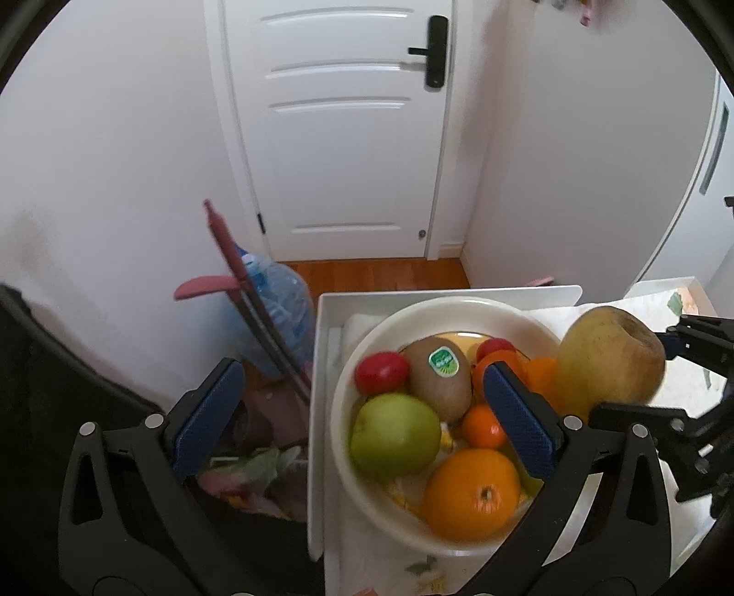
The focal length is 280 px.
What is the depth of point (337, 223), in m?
1.20
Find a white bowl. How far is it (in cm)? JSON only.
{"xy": [459, 307], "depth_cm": 22.1}
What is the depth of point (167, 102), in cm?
48.1
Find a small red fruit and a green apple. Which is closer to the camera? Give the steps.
Small red fruit: pixel (381, 372), depth ≈ 17.2 cm
Green apple: pixel (394, 435), depth ≈ 13.2 cm
Depths: 13.2 < 17.2
Answer: green apple
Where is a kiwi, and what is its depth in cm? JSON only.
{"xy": [441, 381], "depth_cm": 16.7}
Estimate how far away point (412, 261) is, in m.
1.35
